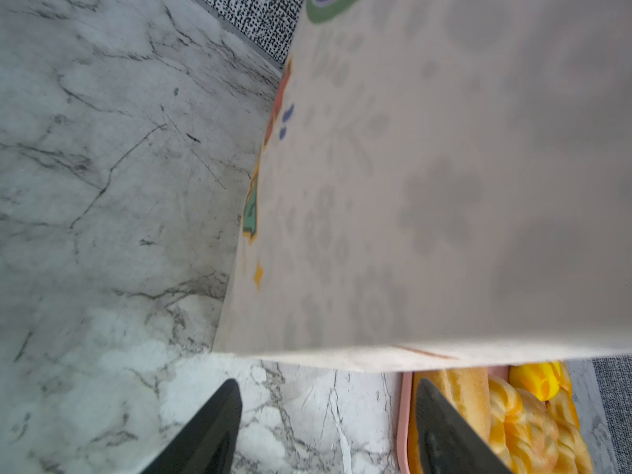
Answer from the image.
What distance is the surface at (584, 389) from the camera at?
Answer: Close to 50 cm.
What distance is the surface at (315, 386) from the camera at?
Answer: Close to 18 cm.
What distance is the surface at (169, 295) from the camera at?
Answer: Close to 15 cm.
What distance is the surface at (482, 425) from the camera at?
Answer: Close to 20 cm.
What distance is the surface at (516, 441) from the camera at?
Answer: Close to 23 cm.
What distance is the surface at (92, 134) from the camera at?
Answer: Close to 15 cm.
